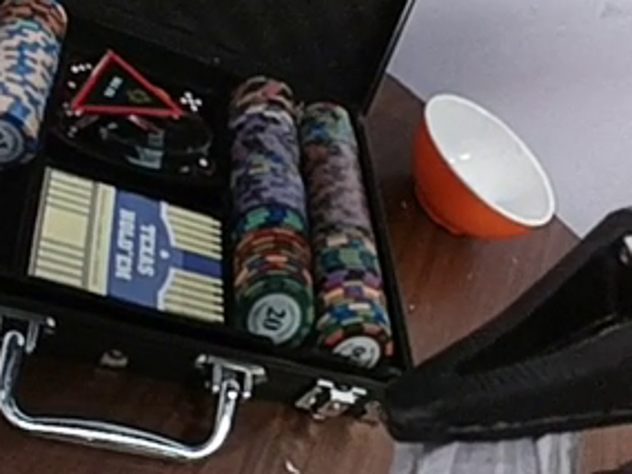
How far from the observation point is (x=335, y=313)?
0.357m

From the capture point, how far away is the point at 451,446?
126 mm

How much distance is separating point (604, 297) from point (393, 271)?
252 millimetres

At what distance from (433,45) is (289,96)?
0.917 feet

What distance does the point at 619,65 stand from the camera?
2.015ft

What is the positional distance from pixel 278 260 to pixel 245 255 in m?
0.016

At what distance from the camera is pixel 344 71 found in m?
0.483

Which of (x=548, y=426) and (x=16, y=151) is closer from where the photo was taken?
(x=548, y=426)

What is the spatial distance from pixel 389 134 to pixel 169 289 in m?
0.285

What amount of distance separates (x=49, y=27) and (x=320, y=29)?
176 millimetres

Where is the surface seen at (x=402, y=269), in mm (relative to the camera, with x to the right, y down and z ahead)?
(55, 20, 469)

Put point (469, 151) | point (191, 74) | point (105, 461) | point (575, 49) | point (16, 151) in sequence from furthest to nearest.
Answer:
point (575, 49), point (469, 151), point (191, 74), point (16, 151), point (105, 461)

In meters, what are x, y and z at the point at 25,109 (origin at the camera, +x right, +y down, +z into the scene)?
(-0.131, -0.060, 0.320)

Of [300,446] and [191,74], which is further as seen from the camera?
[191,74]

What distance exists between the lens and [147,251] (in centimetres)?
33.3

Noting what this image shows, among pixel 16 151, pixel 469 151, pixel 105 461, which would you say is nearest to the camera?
pixel 105 461

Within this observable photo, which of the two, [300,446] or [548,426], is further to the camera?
[300,446]

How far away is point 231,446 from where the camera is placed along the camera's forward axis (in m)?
0.322

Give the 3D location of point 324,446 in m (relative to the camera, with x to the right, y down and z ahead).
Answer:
(0.004, 0.101, 0.350)

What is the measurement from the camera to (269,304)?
1.131ft

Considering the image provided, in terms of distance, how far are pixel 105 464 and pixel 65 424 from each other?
24mm

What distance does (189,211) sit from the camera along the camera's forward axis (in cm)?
37.5

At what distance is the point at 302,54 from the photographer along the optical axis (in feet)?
1.541
